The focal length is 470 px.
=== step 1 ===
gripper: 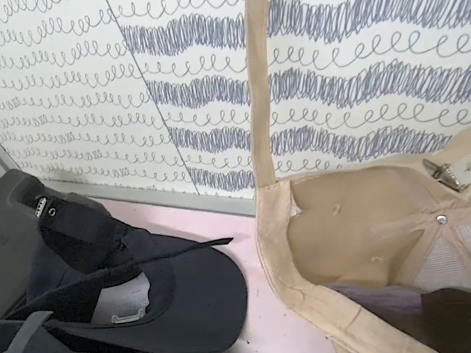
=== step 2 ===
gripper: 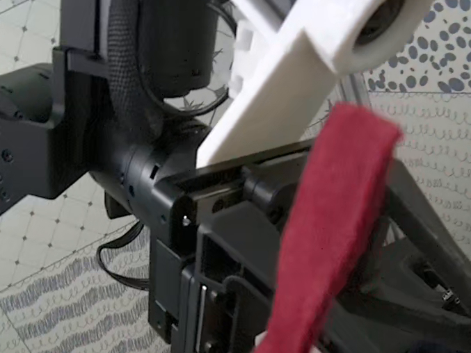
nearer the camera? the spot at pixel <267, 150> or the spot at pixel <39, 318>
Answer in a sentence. Comparing how far the spot at pixel <267, 150> and the spot at pixel <39, 318> are from the camera, the nearer is the spot at pixel <267, 150>.
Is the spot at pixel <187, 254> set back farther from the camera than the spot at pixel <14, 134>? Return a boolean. False
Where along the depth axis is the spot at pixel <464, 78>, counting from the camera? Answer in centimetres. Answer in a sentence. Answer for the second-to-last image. Relative to the camera, the spot at pixel <464, 78> sits at a depth of 35.9 cm.
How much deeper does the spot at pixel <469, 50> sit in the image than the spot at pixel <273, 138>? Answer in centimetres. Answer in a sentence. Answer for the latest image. The depth of the spot at pixel <469, 50> exceeds that of the spot at pixel <273, 138> by 41.9 cm.
